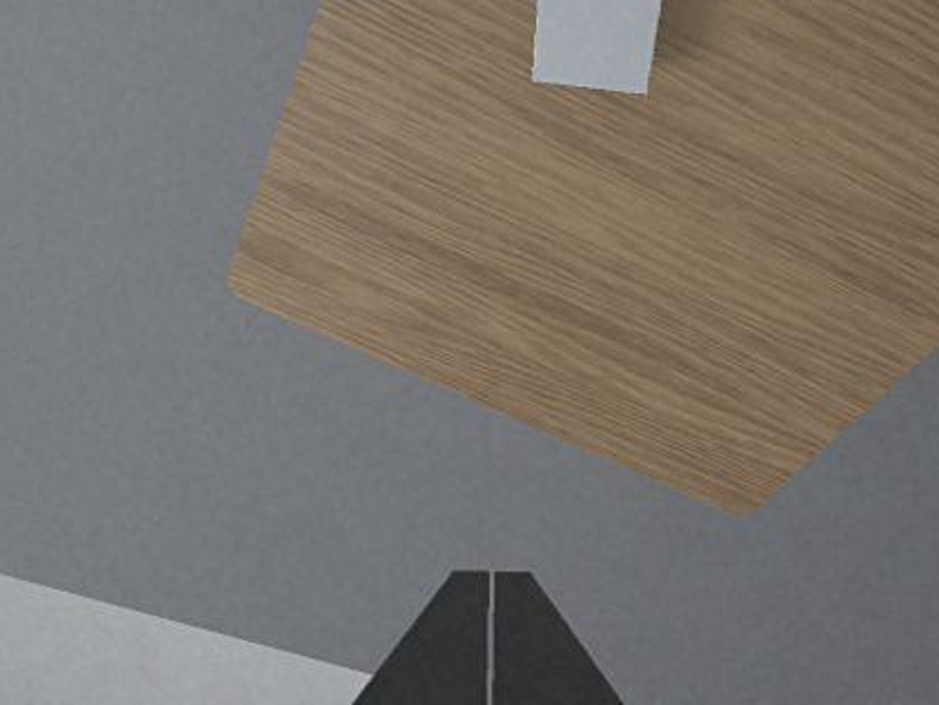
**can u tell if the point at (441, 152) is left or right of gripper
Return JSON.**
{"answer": "left"}

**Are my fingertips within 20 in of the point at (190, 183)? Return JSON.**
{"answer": true}

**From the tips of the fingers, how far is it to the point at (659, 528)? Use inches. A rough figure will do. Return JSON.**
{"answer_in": 15}

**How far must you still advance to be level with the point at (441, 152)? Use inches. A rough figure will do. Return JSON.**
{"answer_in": 10}

